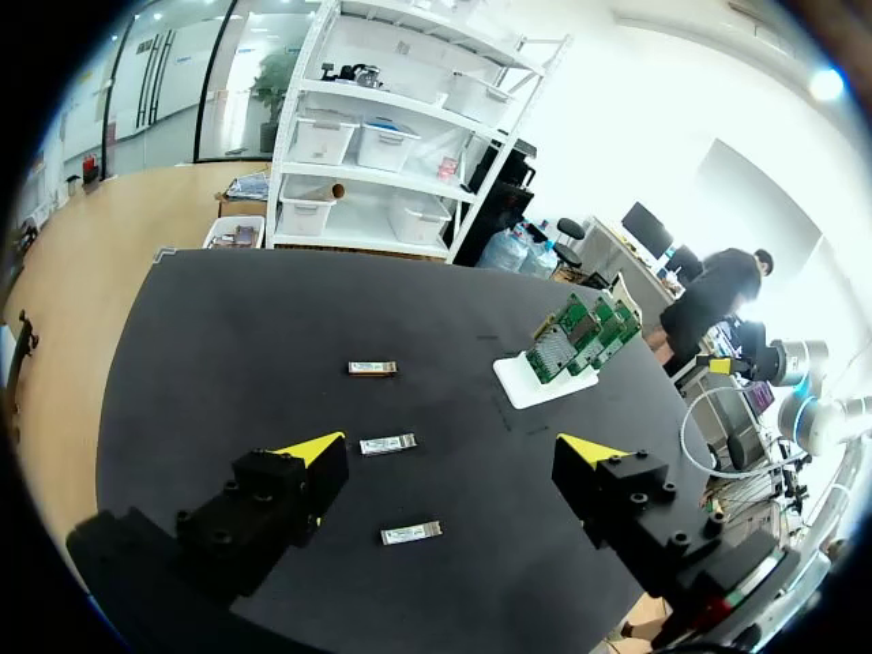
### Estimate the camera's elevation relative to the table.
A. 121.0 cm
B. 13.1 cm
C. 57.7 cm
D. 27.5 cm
D

